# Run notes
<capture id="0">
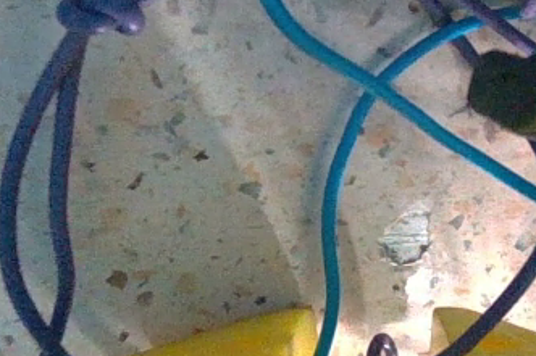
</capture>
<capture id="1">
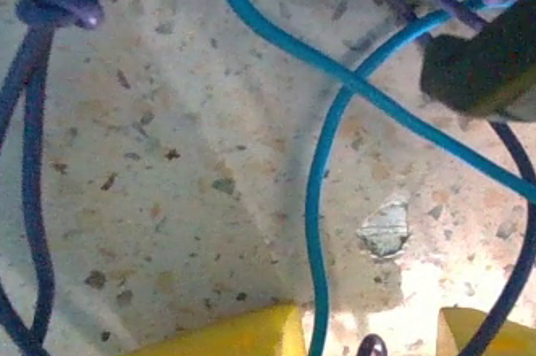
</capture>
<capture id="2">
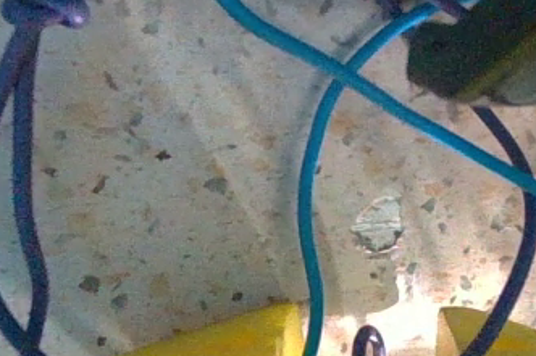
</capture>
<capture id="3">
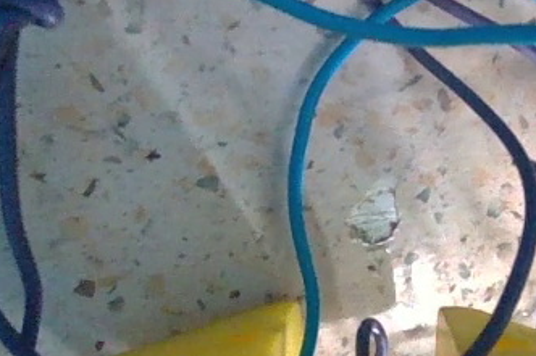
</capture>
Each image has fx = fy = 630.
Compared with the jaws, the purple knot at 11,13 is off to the left.
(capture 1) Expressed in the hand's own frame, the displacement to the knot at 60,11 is thirty-one millimetres left, fifty-three millimetres up and eight millimetres back.
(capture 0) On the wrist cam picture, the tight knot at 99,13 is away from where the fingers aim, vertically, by fifty-three millimetres up.
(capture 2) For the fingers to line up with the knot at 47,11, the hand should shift thirty-three millimetres left.
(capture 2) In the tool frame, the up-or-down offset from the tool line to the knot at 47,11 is fifty-two millimetres up.
